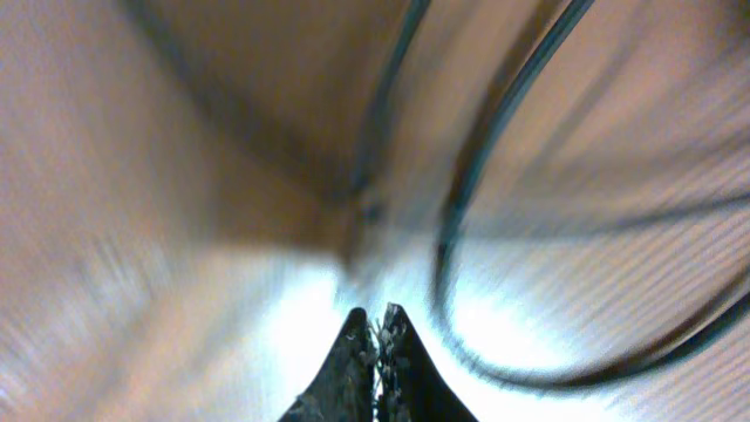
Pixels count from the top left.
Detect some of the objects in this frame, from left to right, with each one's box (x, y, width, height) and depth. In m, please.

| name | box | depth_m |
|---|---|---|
| black cable | [350, 0, 81, 195] | 0.106 |
| black cable | [431, 0, 319, 390] | 0.126 |

